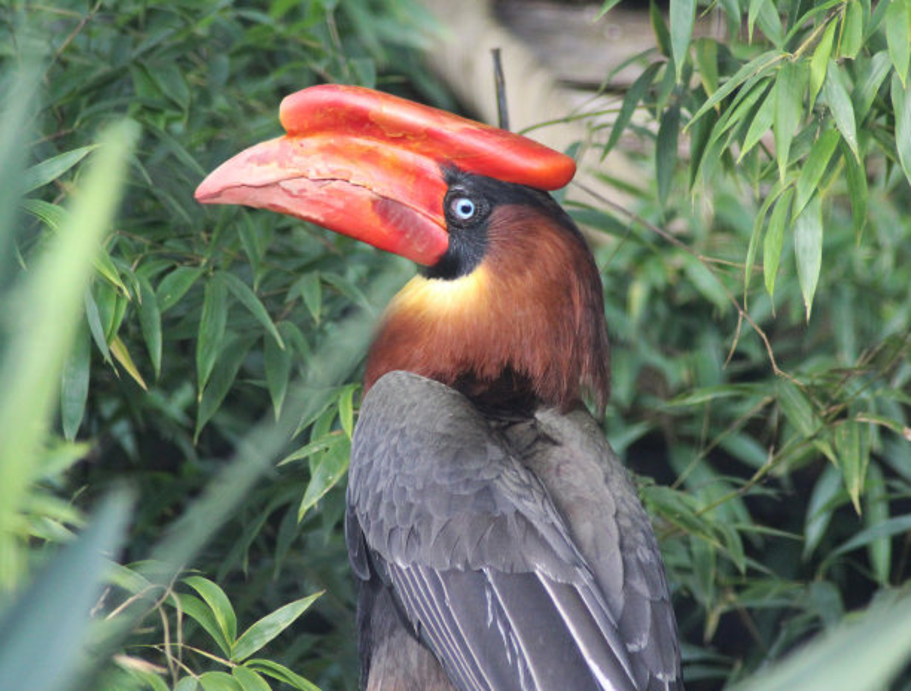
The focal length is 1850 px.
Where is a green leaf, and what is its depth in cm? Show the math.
Pixel: (809, 249)
Edges: (807, 319), (814, 195)
Span in the image = √((814 - 807)² + (319 - 195)²) = 124 px
Actual span ≈ 8.0 cm
Depth = focal length · actual span / span in the image = 1850 · 8.0 / 124 = 119.4 cm
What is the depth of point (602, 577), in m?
1.215
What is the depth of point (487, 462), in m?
1.222
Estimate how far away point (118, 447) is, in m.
1.660
